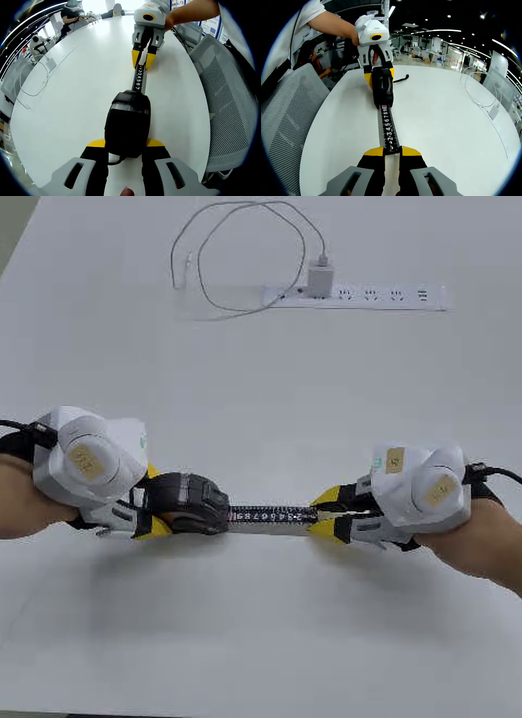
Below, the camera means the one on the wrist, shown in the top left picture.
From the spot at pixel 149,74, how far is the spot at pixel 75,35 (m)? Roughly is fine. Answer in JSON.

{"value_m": 0.88}

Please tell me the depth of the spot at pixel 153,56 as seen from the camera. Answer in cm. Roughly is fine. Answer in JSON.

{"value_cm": 19}

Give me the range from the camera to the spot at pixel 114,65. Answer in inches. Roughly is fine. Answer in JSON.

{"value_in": 10}

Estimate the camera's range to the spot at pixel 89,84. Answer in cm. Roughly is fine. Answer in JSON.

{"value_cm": 21}

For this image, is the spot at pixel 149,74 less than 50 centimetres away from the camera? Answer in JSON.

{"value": true}

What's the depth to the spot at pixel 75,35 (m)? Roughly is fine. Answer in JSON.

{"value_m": 0.55}

